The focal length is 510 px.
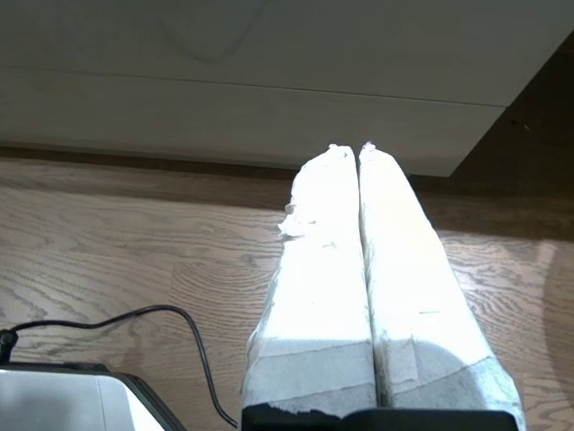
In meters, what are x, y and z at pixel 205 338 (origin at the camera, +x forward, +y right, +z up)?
(0.860, -0.133, -0.200)

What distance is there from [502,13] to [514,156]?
568 mm

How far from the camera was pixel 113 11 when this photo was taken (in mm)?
480

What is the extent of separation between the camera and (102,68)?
591 millimetres

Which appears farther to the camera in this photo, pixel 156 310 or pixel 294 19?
pixel 156 310

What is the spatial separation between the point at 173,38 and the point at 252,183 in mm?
438

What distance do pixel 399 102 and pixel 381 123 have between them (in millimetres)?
67

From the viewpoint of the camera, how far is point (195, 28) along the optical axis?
1.611 ft

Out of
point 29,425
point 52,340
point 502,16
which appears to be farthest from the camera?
point 52,340

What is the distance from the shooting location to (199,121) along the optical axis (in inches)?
27.68

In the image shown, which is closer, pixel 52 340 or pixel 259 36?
pixel 259 36

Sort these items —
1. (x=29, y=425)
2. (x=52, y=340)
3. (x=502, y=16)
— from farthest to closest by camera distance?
1. (x=52, y=340)
2. (x=29, y=425)
3. (x=502, y=16)

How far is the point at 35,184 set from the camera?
3.100 feet

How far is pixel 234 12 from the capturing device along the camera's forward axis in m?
0.459

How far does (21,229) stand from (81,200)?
111 mm

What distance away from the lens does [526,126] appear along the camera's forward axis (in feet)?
3.098

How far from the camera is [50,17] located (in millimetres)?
500

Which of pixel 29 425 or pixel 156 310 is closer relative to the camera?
pixel 29 425

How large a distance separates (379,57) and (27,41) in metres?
0.373

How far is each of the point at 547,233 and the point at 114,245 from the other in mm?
761

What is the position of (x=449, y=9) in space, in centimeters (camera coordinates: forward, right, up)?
(42.1, 13.8, 17.5)

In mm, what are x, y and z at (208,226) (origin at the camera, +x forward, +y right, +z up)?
(912, -136, -18)

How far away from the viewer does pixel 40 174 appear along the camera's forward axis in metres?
0.949
